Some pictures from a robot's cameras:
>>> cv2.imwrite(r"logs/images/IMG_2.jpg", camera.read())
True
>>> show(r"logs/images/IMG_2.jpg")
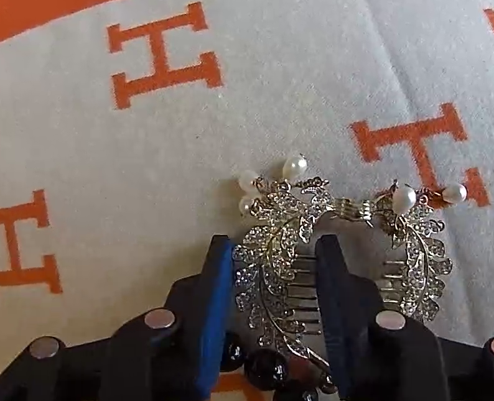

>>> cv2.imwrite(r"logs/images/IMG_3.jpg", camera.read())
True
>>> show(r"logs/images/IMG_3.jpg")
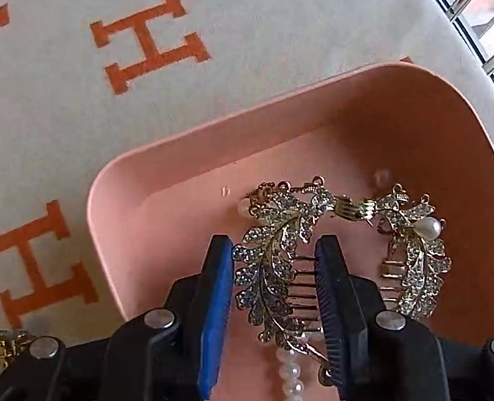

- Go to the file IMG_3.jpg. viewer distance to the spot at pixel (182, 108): 156mm.
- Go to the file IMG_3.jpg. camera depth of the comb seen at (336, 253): 109mm.
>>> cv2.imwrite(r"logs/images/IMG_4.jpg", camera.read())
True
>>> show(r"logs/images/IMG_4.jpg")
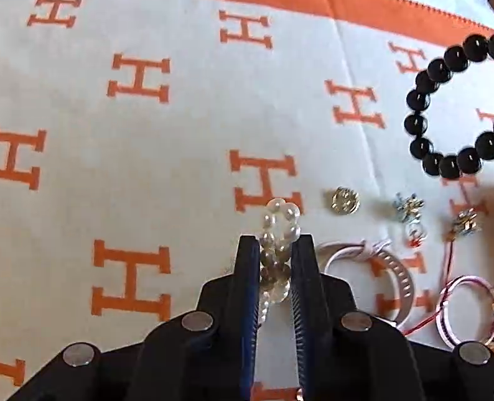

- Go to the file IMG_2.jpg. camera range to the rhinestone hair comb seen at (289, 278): 129mm.
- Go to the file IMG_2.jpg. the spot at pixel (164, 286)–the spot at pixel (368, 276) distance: 74mm.
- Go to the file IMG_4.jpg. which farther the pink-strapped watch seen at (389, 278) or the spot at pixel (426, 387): The pink-strapped watch seen at (389, 278).
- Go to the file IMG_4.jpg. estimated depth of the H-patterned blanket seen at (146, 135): 251mm.
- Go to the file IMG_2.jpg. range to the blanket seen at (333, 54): 143mm.
